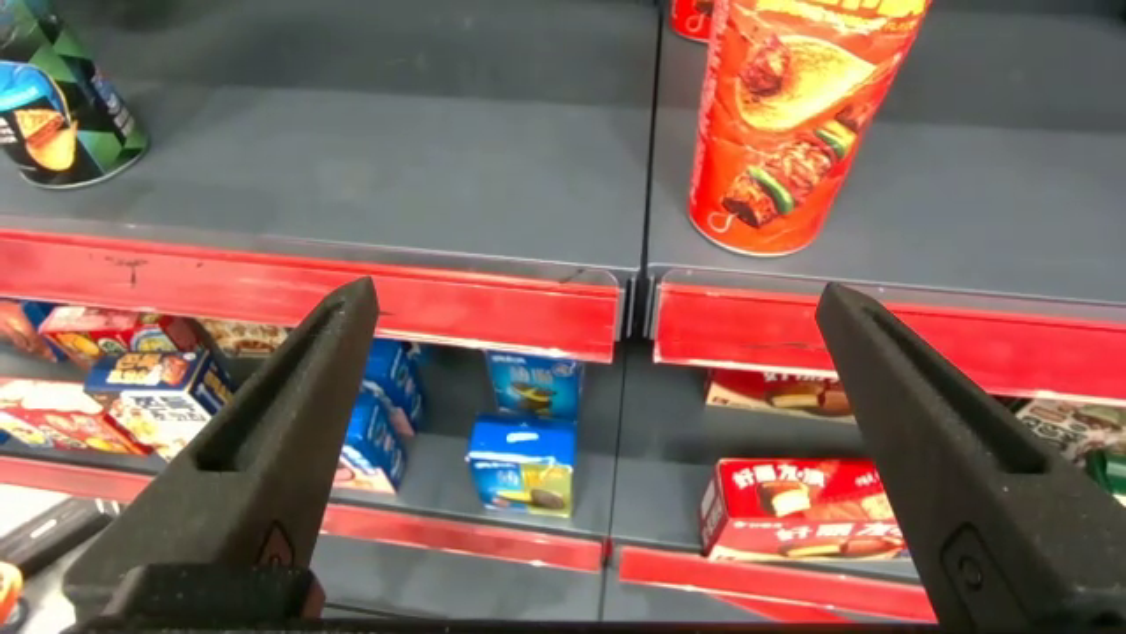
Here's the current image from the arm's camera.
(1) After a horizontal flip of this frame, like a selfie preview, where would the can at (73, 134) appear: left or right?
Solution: Right
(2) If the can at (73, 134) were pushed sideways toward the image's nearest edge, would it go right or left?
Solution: Left
